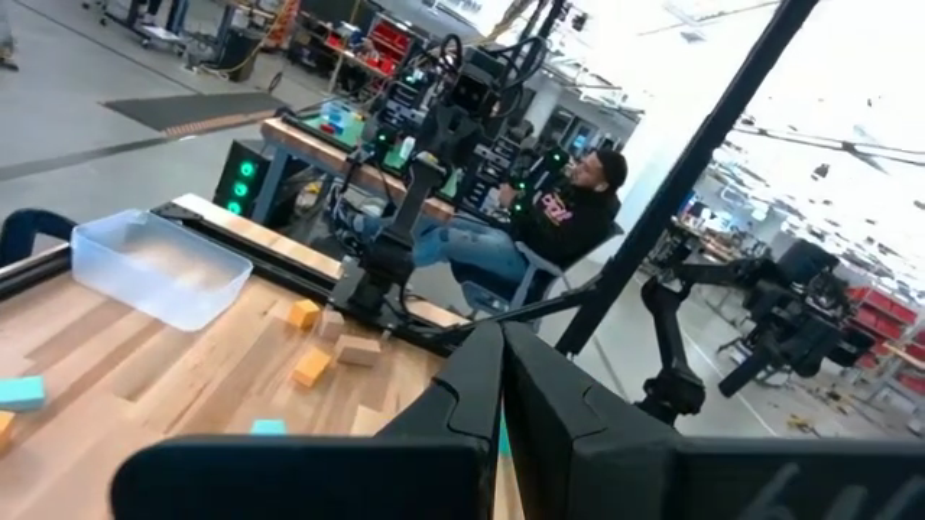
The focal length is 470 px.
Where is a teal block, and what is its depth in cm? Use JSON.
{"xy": [23, 389], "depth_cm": 42.3}
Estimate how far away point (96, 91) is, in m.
3.418
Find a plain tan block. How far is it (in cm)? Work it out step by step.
Position in the image: (357, 348)
Opposite edges: (335, 347), (379, 353)
Apparent span = sqrt((379 - 335)**2 + (353 - 347)**2) = 44 px
True span ~ 6.6 cm
Depth = focal length * true span / apparent span = 470 * 6.6 / 44 = 70.5 cm
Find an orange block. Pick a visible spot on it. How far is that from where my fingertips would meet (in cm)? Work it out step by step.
Where the fingertips would meet: pixel (509, 346), depth ~ 11.0 cm
Orange block: pixel (315, 360), depth ~ 65.5 cm
Ahead = object depth - fingertip depth = 65.5 - 11.0 = 54.5 cm
Right of the fingertips ~ -22.0 cm
Down from the fingertips ~ 11.6 cm
Straight-line distance = sqrt(ahead**2 + right**2 + down**2) = sqrt(54.5**2 + (-22.0)**2 + 11.6**2) = 59.9 cm
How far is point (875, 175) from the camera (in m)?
4.318
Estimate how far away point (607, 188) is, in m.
1.946
